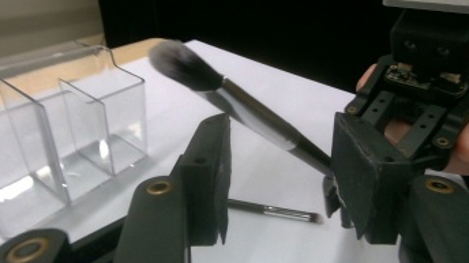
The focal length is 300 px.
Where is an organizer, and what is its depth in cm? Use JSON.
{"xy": [55, 132], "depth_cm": 20.2}
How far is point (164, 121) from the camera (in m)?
0.354
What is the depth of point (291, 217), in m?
0.261
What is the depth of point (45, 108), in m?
0.189
